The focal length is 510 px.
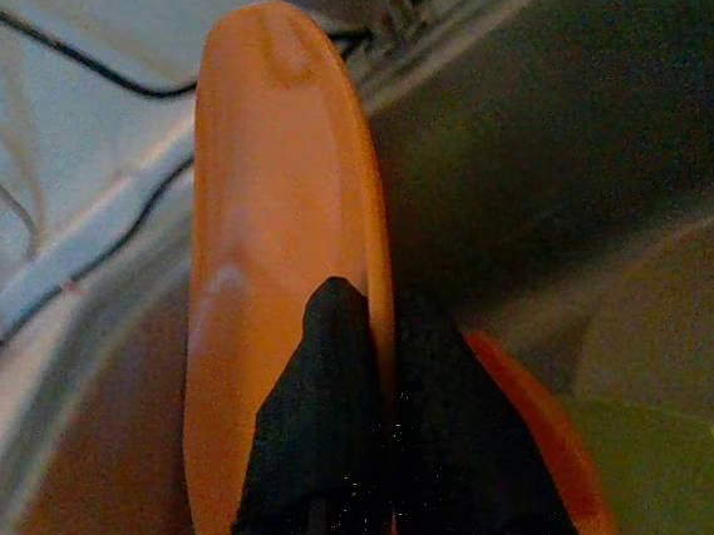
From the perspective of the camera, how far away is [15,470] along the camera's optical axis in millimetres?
212

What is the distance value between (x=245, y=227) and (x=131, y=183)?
0.196 metres

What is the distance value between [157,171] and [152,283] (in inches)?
4.49

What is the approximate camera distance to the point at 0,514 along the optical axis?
19.6 centimetres

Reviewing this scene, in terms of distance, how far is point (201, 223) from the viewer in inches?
9.83

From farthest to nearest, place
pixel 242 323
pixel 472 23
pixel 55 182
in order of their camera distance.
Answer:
pixel 55 182 → pixel 472 23 → pixel 242 323

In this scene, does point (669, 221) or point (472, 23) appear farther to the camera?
point (669, 221)

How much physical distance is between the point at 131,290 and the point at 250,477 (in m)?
0.261

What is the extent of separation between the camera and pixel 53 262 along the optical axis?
384 mm

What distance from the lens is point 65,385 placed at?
0.248 meters

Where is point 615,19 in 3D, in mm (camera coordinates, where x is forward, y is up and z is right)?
(245, 120, 124)

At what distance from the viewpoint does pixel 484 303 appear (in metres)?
0.336

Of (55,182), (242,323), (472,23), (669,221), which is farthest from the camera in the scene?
(55,182)

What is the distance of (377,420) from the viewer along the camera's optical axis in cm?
6.4

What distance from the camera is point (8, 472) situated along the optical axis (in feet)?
0.699

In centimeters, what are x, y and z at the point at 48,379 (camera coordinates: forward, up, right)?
(27.0, -6.2, -17.1)

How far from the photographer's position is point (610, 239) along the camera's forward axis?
308 millimetres

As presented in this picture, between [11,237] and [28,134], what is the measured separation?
0.305 feet

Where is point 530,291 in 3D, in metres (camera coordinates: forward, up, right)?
(0.323, -0.015, 0.109)

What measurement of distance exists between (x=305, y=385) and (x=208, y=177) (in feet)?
0.635

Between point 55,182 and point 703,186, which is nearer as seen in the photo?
point 703,186

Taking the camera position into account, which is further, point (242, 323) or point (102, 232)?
point (102, 232)

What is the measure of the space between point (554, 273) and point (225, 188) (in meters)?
0.209
